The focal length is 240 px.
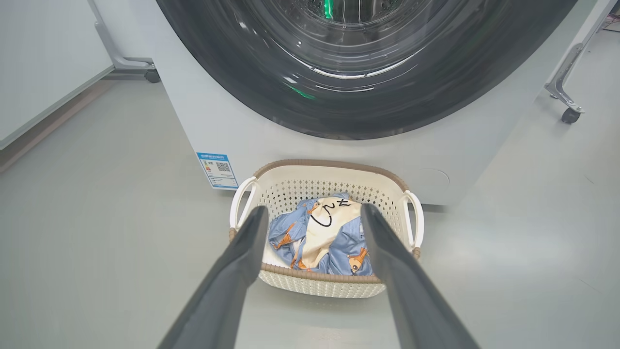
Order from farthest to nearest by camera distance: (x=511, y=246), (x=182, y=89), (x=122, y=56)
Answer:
(x=122, y=56) > (x=511, y=246) > (x=182, y=89)

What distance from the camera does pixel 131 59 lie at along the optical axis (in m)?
0.873

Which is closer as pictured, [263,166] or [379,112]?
[379,112]

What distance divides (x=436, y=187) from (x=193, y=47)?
486mm

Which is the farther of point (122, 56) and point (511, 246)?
point (122, 56)

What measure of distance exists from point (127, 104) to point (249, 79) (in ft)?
2.813

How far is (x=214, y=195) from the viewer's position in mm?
591

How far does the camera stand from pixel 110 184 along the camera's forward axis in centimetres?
61.7

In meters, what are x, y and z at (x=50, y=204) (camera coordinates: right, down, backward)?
(-0.650, 0.090, -0.573)

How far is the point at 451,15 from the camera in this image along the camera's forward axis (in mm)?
280

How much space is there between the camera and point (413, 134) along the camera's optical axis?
0.402 metres

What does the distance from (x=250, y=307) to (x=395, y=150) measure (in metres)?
0.373

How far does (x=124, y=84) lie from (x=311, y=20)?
3.541ft

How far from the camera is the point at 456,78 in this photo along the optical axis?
29.7cm

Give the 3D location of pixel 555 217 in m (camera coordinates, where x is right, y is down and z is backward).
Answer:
(0.575, 0.113, -0.536)

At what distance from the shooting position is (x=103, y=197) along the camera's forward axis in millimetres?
589

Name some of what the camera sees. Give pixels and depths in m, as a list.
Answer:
- washing machine [208, 126]: 0.441 m

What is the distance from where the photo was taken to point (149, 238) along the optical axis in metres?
0.510
